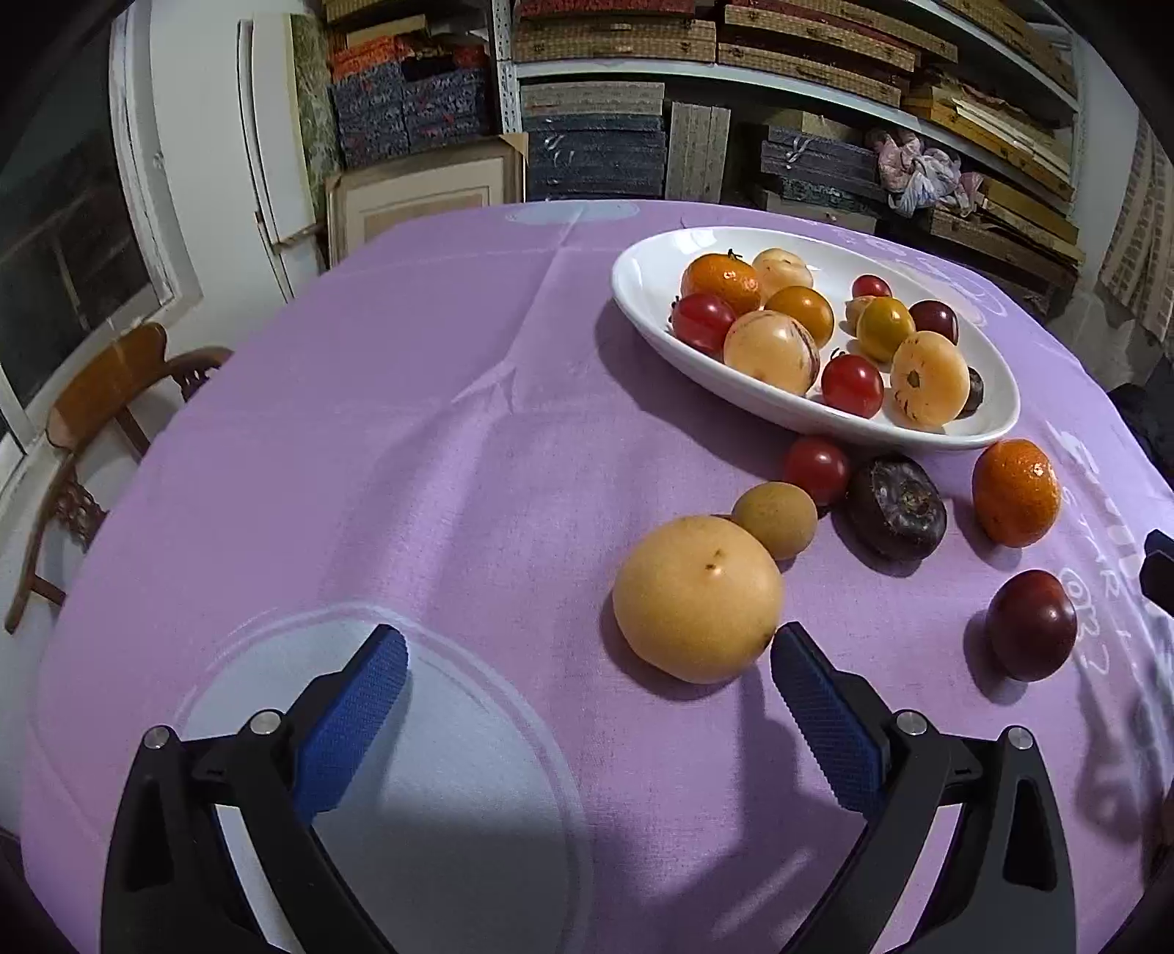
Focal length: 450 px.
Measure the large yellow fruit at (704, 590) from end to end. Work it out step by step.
Actual size ≈ 4.2 cm
Edge pixels: (657, 666), (742, 530)
Apparent size = √((742 - 657)² + (666 - 530)²) = 160 px
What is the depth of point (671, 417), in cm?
20.1
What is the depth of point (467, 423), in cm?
20.3
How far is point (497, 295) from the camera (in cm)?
30.1
